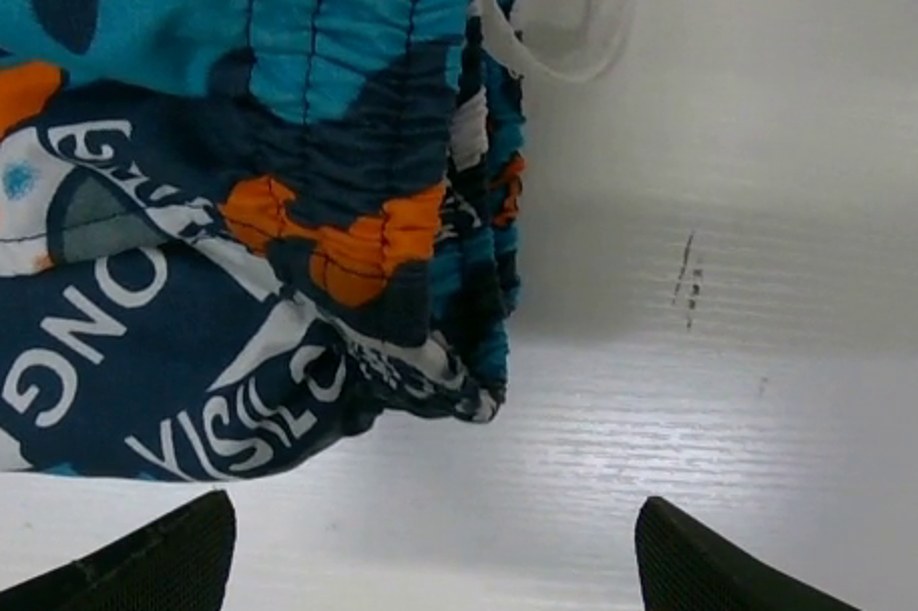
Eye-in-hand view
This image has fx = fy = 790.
(1) Can the camera see the shorts right now?
Solution: Yes
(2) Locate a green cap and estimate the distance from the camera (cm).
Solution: Can't see any green cap
